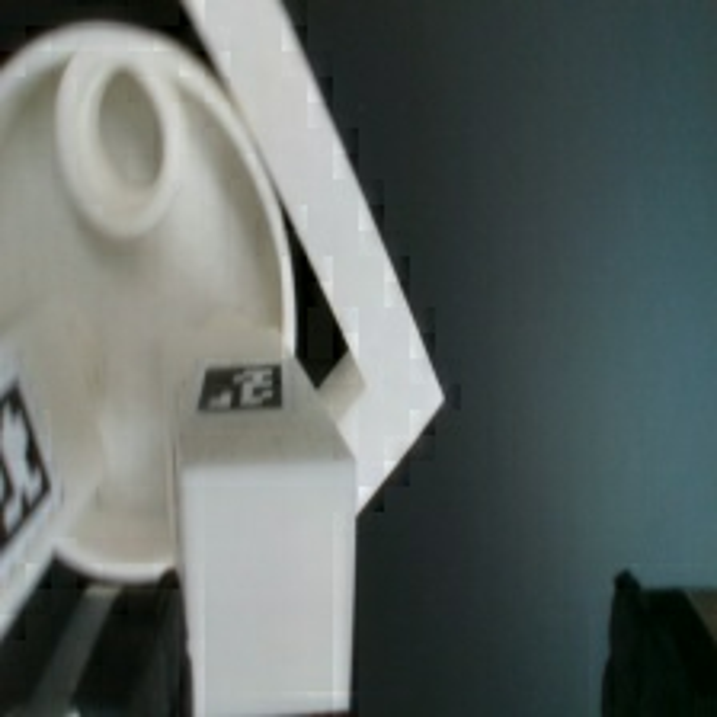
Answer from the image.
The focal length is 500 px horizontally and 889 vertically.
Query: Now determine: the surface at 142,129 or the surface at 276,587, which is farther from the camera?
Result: the surface at 142,129
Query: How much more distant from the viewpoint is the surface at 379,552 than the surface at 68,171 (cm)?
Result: 5.6 centimetres
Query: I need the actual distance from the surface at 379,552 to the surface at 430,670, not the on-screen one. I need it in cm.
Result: 4.3 centimetres
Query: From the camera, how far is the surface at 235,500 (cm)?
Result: 9.9 centimetres
